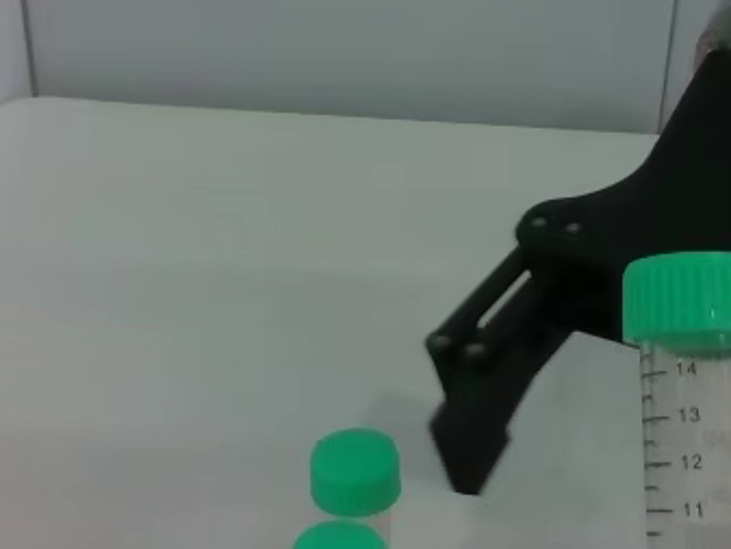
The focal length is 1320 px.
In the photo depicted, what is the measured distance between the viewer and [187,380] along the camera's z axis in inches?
20.98

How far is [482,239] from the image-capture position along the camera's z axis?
647mm

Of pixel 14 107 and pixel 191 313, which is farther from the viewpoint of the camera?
pixel 14 107

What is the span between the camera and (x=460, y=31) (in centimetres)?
75.8

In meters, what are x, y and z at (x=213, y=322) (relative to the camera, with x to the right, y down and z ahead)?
(-0.066, 0.021, 0.571)

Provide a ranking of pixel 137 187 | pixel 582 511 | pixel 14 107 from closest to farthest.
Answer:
pixel 582 511 → pixel 137 187 → pixel 14 107

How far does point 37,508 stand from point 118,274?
6.49 inches

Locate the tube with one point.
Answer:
[701, 528]

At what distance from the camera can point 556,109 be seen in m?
0.78

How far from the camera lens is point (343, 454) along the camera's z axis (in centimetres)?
30.1

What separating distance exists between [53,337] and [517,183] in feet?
0.88

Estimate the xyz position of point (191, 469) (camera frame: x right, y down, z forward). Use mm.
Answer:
(-63, 71, 483)

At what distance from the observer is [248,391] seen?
528 mm

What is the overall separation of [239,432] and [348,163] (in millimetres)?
249

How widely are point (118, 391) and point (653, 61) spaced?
391 millimetres

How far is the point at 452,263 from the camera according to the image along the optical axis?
62.4cm

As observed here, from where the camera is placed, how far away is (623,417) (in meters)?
0.52

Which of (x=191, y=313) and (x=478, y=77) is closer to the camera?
(x=191, y=313)
